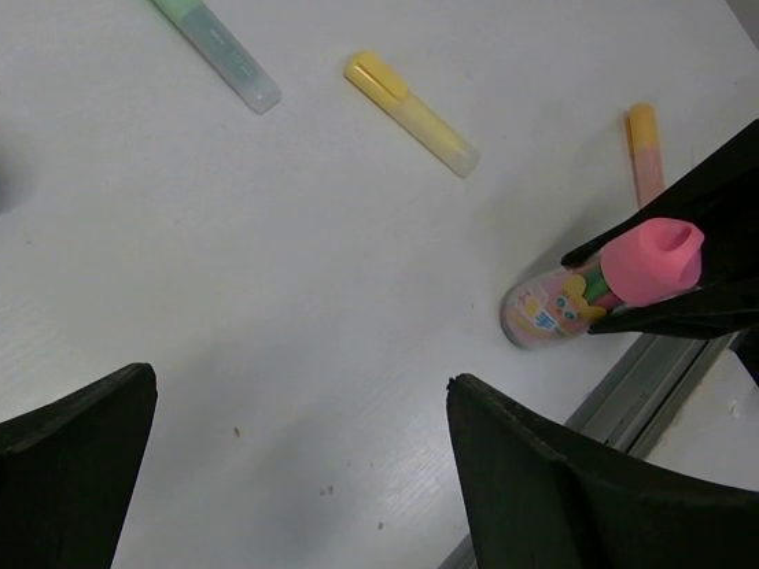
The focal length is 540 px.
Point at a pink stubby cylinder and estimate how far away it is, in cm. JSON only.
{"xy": [651, 262], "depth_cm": 28.7}
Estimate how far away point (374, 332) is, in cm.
34.7
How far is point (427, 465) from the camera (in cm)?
34.1
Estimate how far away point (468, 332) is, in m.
0.37
